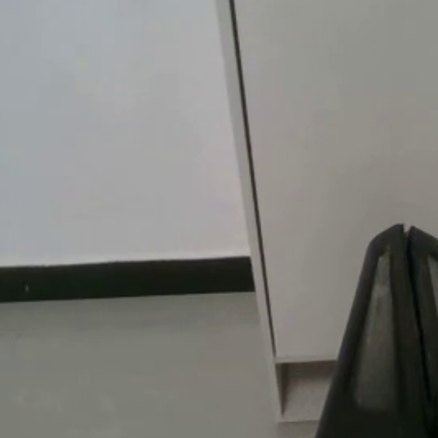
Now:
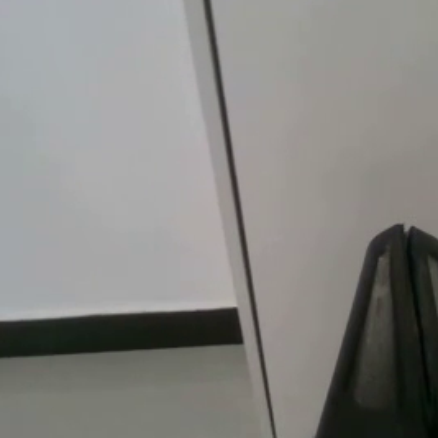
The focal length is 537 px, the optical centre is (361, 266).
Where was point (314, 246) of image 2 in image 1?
[307, 159]
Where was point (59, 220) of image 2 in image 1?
[91, 173]
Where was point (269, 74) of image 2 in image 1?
[275, 22]
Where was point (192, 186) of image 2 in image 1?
[205, 143]
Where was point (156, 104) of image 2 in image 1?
[177, 70]
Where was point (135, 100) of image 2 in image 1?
[159, 67]
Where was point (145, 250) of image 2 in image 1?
[163, 201]
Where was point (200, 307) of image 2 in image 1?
[210, 255]
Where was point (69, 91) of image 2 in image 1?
[105, 58]
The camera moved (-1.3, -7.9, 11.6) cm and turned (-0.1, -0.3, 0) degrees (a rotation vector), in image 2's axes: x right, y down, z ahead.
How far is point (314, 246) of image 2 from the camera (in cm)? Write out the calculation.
In image 1: (307, 159)
Lens distortion: small
With the camera's turn undone = (307, 159) rotated by (0.1, 0.3, 0) degrees = (310, 158)
Shift in y = 158 - 246 = -88 px
Pixels from centre = 158 - 266 = -108 px
Depth = (focal length * move down - pixels from centre * move ahead) / shift = (537 * (-7.9) - (-108) * 11.6) / (-88) = (-4242.3 - (-1252.8)) / (-88) = -2989.5 / (-88) = 34.0 cm
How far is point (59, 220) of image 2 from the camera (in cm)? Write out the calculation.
In image 1: (91, 173)
Lens distortion: small
With the camera's turn undone = (91, 173) rotated by (0.1, 0.3, 0) degrees = (94, 172)
Shift in y = 172 - 220 = -48 px
Pixels from centre = 172 - 266 = -94 px
Depth = (focal length * move down - pixels from centre * move ahead) / shift = (537 * (-7.9) - (-94) * 11.6) / (-48) = (-4242.3 - (-1090.4)) / (-48) = -3151.9 / (-48) = 65.7 cm
